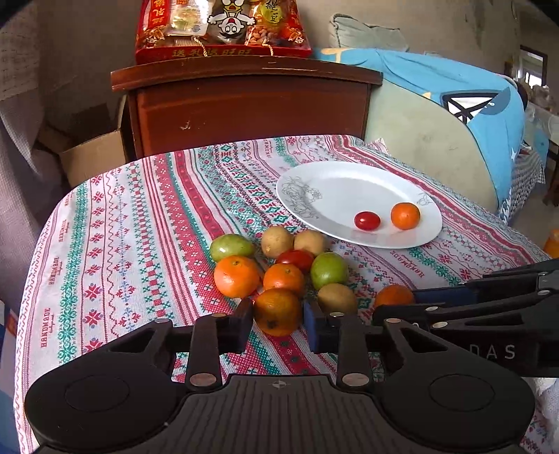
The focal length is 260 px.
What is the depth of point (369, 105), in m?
0.492
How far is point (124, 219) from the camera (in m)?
0.261
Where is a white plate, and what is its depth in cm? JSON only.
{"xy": [314, 181], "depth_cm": 33.4}
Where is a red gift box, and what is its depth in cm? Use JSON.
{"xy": [223, 28], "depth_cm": 39.8}
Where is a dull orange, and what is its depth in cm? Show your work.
Position in the image: (277, 311)
Edge pixels: (278, 288), (278, 337)
Apparent span = 337 - 288 = 49 px
Physical span ≈ 3.0 cm
Depth = focal length · physical span / apparent span = 260 · 3.0 / 49 = 15.9 cm
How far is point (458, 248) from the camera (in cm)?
24.7
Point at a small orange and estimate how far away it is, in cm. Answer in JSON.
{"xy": [405, 215], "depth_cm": 24.7}
